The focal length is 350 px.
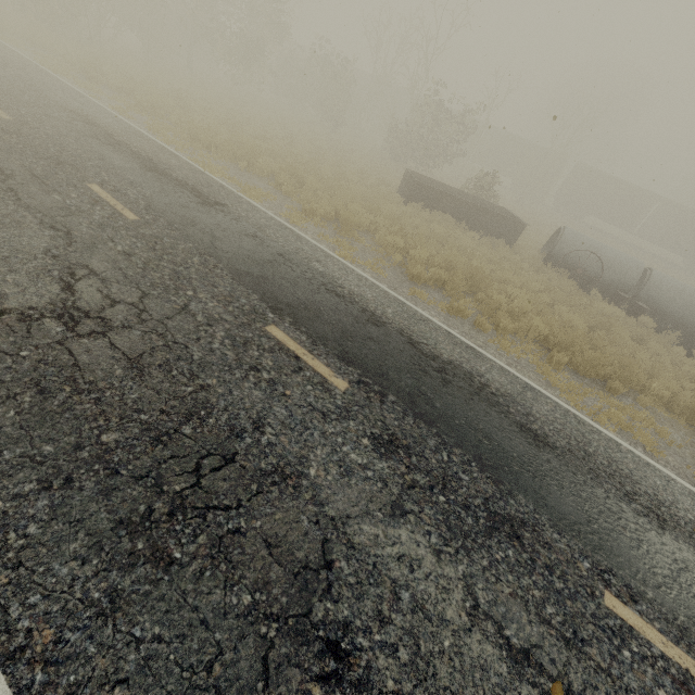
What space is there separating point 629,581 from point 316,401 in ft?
13.0

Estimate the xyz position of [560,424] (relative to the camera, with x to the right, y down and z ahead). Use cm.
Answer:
(363, 130, 591)

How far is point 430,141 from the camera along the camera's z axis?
77.9 ft

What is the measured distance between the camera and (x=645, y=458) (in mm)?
6070

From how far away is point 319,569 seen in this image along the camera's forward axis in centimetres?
288

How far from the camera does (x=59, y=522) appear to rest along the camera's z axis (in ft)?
8.44

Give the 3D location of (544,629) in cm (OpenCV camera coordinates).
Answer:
(175, 250, 309)

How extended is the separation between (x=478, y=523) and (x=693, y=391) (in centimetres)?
989

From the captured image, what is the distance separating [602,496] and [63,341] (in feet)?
22.8

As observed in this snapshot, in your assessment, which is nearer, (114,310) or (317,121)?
(114,310)

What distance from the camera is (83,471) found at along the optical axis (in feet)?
9.43

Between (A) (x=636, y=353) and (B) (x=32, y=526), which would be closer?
(B) (x=32, y=526)

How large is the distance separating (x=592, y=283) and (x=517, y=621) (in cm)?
1588

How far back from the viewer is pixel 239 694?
7.21 ft

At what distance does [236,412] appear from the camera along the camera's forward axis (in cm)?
378

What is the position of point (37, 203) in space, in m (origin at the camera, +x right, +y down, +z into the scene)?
(-4.99, -2.32, 5.59)

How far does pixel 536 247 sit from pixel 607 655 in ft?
64.7

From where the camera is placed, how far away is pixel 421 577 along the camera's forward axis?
121 inches

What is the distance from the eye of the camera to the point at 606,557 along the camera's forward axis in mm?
3938

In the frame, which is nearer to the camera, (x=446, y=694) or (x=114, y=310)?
(x=446, y=694)

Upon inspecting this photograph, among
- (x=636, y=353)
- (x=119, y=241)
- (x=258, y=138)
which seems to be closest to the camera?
(x=119, y=241)

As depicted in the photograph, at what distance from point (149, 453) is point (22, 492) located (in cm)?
86

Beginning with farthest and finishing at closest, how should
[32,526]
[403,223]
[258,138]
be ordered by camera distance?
[258,138] → [403,223] → [32,526]
